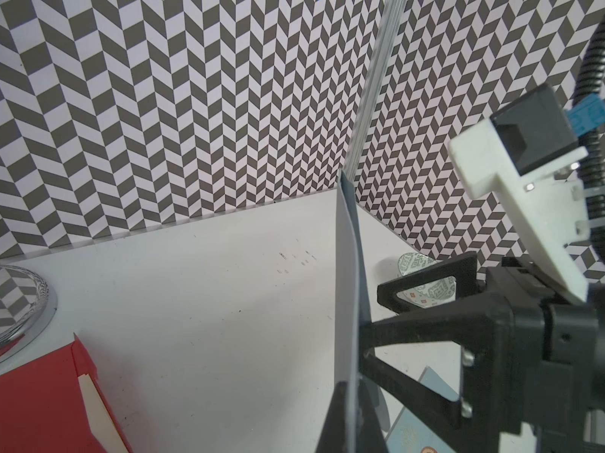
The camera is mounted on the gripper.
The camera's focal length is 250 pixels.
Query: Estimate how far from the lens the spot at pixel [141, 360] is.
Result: about 334 millimeters
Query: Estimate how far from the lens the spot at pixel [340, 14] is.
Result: about 533 millimeters
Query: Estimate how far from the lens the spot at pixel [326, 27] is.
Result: about 529 millimeters
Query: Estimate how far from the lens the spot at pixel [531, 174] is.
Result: about 103 millimeters
